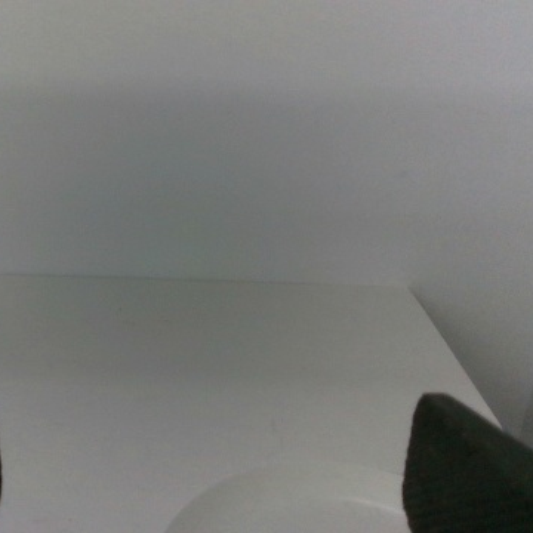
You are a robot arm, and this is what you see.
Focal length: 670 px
the white bowl seen at column 317, row 502 L-R distance from jaws (cm; use signs: + is right) = +7.5
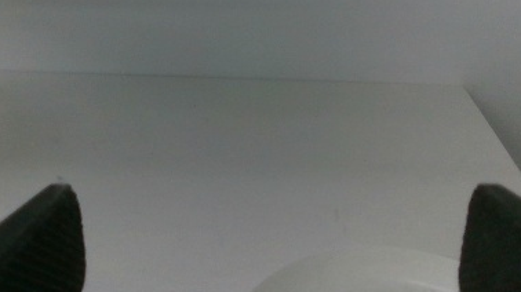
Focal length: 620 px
the white bowl seen at column 352, row 284 L-R distance from jaws (cm; count right as positive) = +5.8
